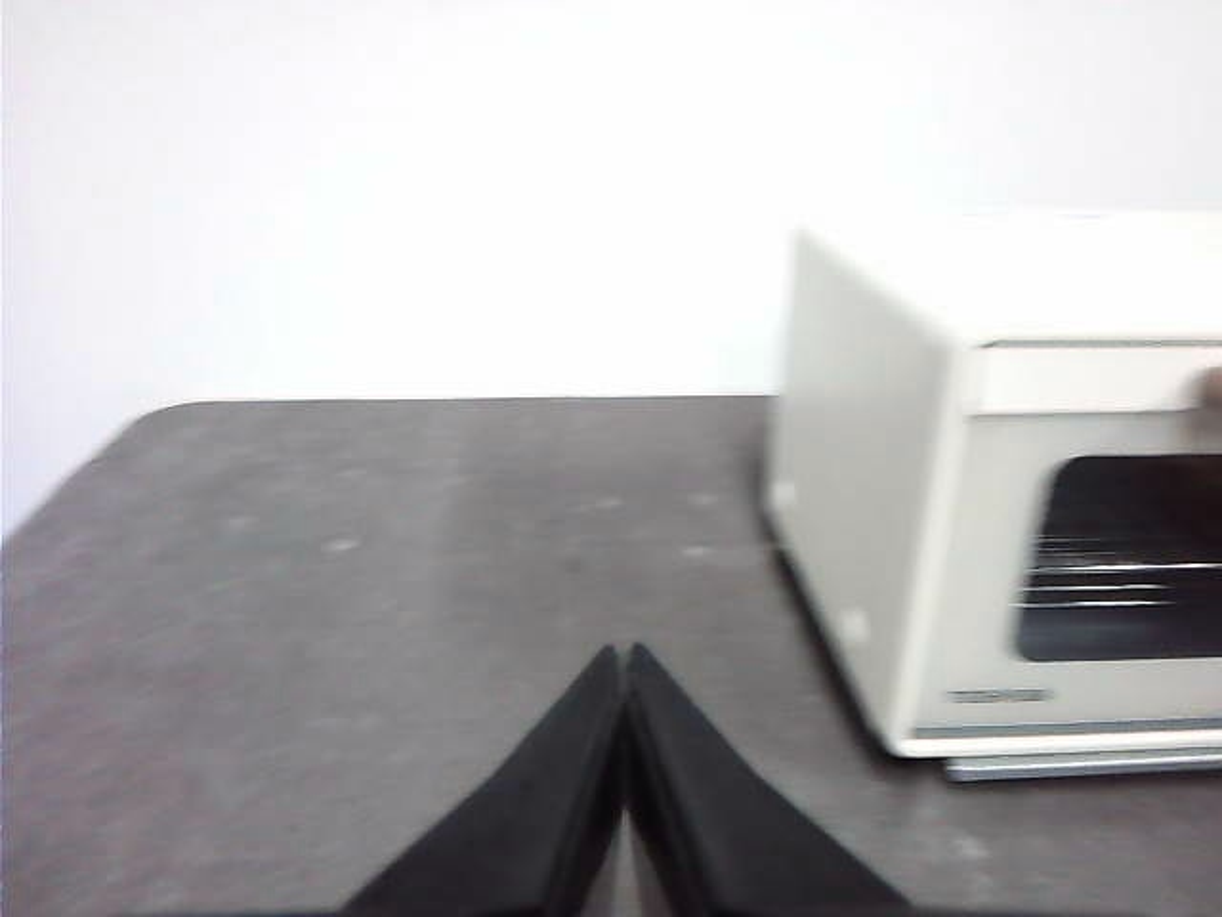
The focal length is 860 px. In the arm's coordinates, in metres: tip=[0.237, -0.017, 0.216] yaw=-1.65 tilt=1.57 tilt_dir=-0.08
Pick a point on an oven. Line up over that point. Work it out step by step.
Oven: at (879, 497)
Where the gripper would land: below the image
Offset right in the image ≈ 0.099 m
Offset up in the image ≈ 0.213 m
Image right, in the arm's axes = (cos(yaw), sin(yaw)) = (cos(-1.65), sin(-1.65)) = (-0.079, -0.997)
Image up, in the arm's axes = (-sin(yaw), cos(yaw)) = (0.997, -0.079)
Move = offset right × image right + offset up × image up = 0.099 × (-0.079, -0.997) + 0.213 × (0.997, -0.079) = (0.205, -0.116) m
New position = tip + move = (0.237, -0.017) + (0.205, -0.116) = (0.442, -0.133) m
Length of the move = √(0.205² + (-0.116)²) = 0.236 m
Already lined up (within 0.02 m)? 0.236 ≥ 0.02, so no
